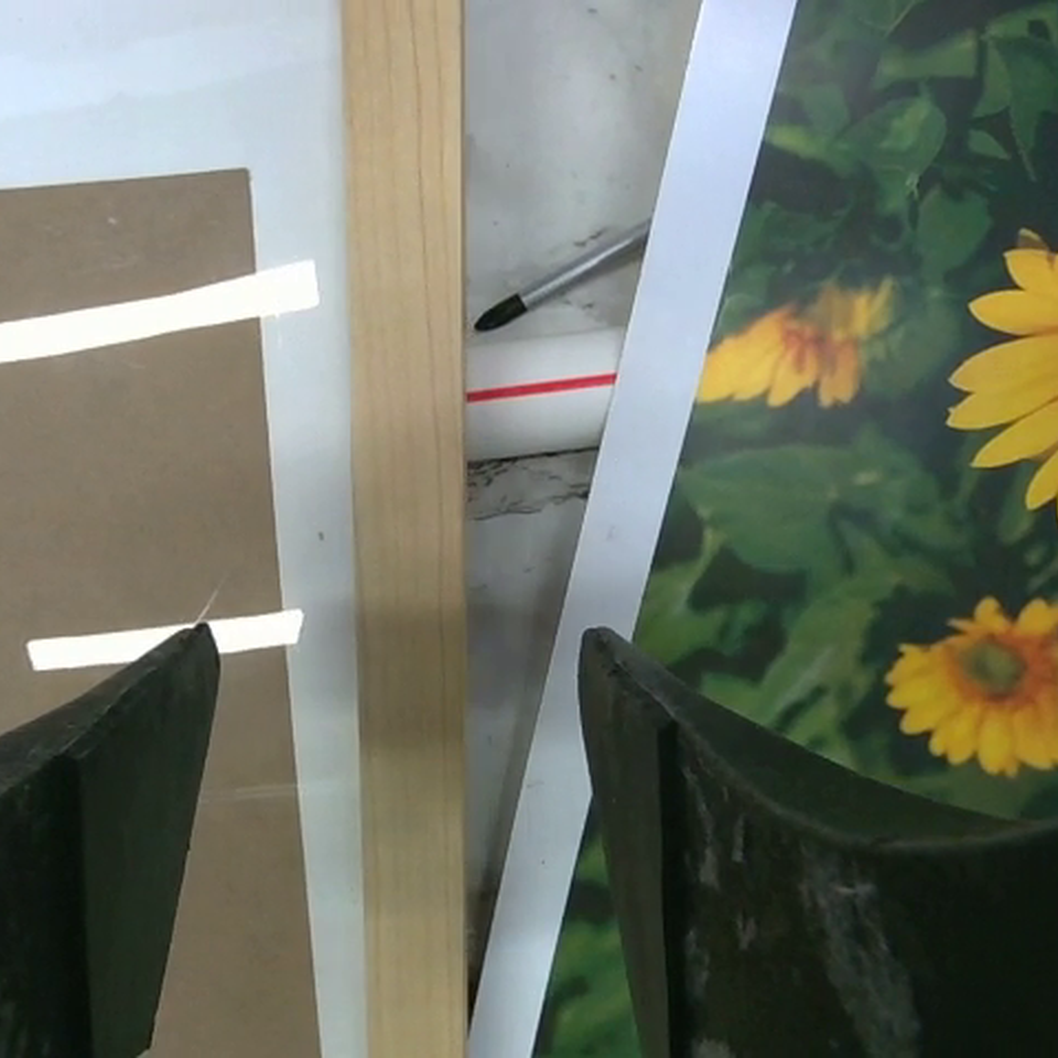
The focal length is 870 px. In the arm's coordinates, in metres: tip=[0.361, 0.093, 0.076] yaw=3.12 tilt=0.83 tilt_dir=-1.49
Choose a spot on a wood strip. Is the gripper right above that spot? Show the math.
Wood strip: pixel (404, 56)
Where the gripper would land: (409, 631)
Offset right in the picture ≈ 0.003 m
Offset up in the picture ≈ 0.103 m
Picture right, in the arm's axes = (cos(yaw), sin(yaw)) = (cos(3.12), sin(3.12)) = (-1.000, 0.022)
Picture up, in the arm's axes = (-sin(yaw), cos(yaw)) = (-0.022, -1.000)
Move = offset right × picture right + offset up × picture up = 0.003 × (-1.000, 0.022) + 0.103 × (-0.022, -1.000) = (-0.005, -0.103) m
Target = tip + move = (0.361, 0.093) + (-0.005, -0.103) = (0.356, -0.010) m
Distance to move = √((-0.005)² + (-0.103)²) = 0.103 m
Lined up (within 0.02 m)? 0.103 ≥ 0.02, so no
